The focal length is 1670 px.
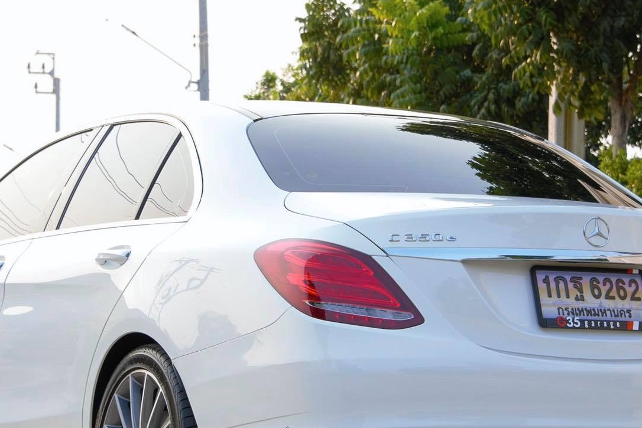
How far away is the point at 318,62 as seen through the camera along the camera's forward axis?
139 feet

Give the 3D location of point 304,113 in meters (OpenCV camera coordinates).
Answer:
(-0.06, -0.35, 5.78)

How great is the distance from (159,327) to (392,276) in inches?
33.5

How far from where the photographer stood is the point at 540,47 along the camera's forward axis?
25242 mm

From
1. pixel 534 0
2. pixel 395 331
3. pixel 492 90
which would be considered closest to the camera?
pixel 395 331

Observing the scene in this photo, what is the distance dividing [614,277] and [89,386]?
178 centimetres

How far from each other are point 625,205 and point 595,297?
955 millimetres

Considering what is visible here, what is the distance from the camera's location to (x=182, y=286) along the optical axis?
5081 millimetres

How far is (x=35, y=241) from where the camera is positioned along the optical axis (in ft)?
20.1

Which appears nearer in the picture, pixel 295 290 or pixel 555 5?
pixel 295 290

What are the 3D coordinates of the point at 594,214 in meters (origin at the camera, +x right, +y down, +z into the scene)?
(0.81, 0.00, 4.94)

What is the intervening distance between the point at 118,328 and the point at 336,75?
37.2 meters

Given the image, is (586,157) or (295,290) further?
(586,157)

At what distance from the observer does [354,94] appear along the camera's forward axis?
39980mm

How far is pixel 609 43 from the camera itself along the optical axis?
83.3 feet

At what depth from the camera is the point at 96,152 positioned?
618 centimetres

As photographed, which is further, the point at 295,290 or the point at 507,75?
the point at 507,75

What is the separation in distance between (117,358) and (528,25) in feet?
66.5

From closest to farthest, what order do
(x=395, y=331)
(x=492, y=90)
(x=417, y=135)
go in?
(x=395, y=331)
(x=417, y=135)
(x=492, y=90)

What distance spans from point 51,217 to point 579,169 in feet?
6.38

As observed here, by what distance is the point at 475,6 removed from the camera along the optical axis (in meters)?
25.5

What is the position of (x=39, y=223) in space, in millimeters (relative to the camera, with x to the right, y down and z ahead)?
(-1053, 35, 6233)

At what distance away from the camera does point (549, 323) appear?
4.73 m
